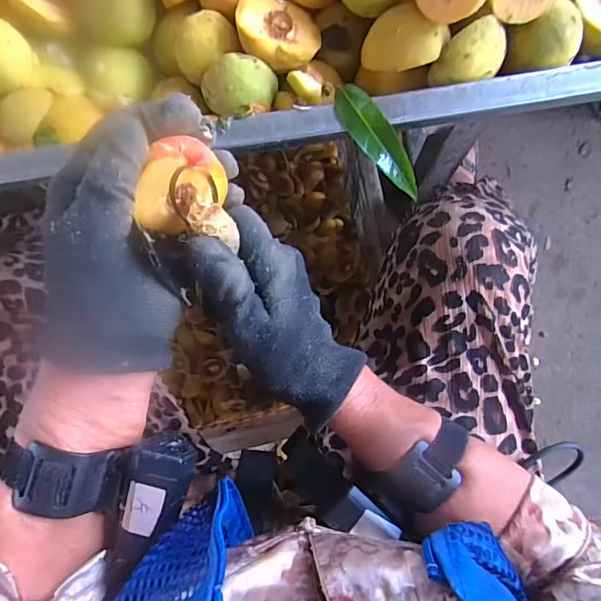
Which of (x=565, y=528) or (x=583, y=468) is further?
(x=583, y=468)

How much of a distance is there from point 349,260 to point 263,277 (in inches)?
13.24

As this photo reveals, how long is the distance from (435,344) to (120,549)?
252 millimetres

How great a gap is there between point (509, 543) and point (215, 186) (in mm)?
272

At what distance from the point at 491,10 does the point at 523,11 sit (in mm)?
23

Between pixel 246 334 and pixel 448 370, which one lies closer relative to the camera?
pixel 246 334

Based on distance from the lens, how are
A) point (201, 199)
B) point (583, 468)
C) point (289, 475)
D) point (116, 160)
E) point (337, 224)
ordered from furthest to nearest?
1. point (583, 468)
2. point (337, 224)
3. point (289, 475)
4. point (201, 199)
5. point (116, 160)

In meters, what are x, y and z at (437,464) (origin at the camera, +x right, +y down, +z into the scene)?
(0.084, 0.101, 0.268)

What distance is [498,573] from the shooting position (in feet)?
0.77

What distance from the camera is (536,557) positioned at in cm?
24.9

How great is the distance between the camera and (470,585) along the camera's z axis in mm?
185

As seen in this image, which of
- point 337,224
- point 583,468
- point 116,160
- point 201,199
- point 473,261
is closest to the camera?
point 116,160

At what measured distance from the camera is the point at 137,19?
35.5cm

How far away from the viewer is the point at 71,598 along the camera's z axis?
0.24 m

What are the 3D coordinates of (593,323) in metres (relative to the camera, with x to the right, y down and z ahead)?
(0.475, 0.037, 0.709)

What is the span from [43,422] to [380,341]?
9.58 inches

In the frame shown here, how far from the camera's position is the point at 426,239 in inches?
13.81

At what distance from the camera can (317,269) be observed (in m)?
0.60

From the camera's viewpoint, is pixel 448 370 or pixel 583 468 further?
pixel 583 468

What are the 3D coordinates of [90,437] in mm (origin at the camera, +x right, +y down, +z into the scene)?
(-116, 76, 249)

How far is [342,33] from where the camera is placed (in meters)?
0.35

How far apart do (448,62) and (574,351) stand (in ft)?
1.91

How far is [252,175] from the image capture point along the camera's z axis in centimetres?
61.9
